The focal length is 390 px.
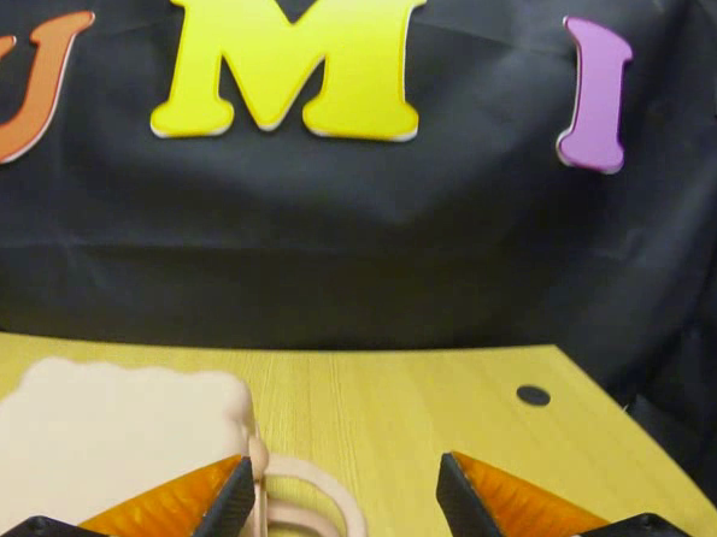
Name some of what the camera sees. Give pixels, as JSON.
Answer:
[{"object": "closed pink suitcase", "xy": [90, 452]}]

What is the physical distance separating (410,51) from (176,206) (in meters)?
0.36

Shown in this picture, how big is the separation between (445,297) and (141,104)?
1.658ft

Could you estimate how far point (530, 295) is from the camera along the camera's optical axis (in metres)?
0.54

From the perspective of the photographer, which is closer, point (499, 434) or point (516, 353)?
point (499, 434)

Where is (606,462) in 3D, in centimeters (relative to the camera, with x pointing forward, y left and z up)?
(32.1, -29.4, -25.0)

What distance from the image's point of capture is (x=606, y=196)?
1.610 ft

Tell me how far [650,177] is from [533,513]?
648 millimetres

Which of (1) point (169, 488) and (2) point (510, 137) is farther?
(2) point (510, 137)

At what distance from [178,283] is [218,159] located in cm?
19.3

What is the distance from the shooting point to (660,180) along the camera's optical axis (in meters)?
0.49

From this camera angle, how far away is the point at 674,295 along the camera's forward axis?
586 millimetres

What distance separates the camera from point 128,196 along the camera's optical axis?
417mm

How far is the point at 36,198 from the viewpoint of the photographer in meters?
0.39

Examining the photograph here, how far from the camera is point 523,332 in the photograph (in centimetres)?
57.3

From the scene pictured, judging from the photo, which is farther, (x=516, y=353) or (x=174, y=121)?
(x=516, y=353)

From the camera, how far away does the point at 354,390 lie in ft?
1.49

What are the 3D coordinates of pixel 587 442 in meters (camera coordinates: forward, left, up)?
(0.358, -0.282, -0.233)
